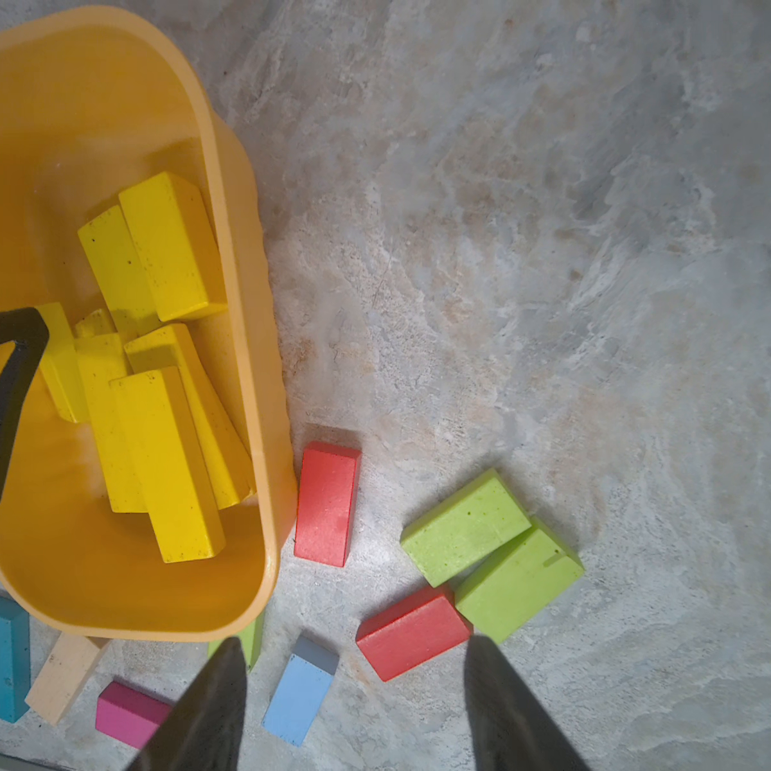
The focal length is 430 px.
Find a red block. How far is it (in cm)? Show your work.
Location: (418, 628)
Edge pixels: (366, 658), (455, 608)
Apparent size = sqrt((455 - 366)**2 + (658 - 608)**2) = 102 px
True size ~ 5.9 cm
Distance = focal length * true size / apparent size = 430 * 5.9 / 102 = 24.9 cm
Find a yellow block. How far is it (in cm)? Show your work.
Location: (152, 405)
Edge pixels: (143, 372), (197, 559)
Apparent size = sqrt((197 - 143)**2 + (559 - 372)**2) = 195 px
True size ~ 8.9 cm
Distance = focal length * true size / apparent size = 430 * 8.9 / 195 = 19.6 cm
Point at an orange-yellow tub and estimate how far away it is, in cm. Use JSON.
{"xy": [45, 116], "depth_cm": 20.7}
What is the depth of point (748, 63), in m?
0.172
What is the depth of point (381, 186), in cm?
20.9
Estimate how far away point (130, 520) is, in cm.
27.6
